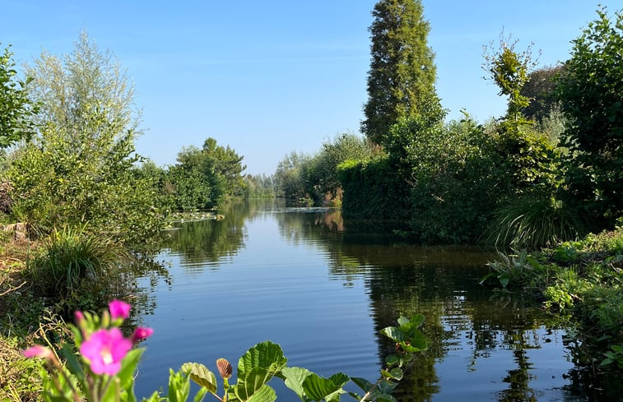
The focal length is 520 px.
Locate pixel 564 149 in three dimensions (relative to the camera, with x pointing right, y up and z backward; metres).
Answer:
(7.74, 1.59, -16.03)

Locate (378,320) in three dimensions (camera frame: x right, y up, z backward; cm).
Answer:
(90, -159, -697)

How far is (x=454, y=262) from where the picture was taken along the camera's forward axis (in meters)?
11.5

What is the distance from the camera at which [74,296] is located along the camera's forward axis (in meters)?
7.02

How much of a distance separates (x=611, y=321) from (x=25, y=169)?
960 cm

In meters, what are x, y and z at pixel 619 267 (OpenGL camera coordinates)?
(4.26, -0.92, -7.24)

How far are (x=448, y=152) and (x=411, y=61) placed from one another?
2056 centimetres

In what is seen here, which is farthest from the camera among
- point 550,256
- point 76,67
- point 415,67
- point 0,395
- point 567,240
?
point 415,67

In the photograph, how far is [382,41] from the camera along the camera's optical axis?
3550cm

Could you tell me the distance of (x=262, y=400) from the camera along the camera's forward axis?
7.90 feet

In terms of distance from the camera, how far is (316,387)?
109 inches

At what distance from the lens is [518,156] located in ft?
44.4

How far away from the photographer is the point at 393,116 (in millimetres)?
34438

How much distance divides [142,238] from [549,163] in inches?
371

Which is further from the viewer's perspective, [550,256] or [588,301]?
[550,256]

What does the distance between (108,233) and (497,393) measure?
8023 millimetres

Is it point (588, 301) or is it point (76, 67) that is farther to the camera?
point (76, 67)

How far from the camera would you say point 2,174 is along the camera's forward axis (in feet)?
37.9

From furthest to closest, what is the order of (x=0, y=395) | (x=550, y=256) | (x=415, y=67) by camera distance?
(x=415, y=67)
(x=550, y=256)
(x=0, y=395)

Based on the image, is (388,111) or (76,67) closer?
(76,67)

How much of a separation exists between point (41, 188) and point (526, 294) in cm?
863

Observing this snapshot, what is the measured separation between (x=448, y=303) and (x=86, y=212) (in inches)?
275

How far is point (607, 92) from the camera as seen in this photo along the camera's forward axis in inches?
370
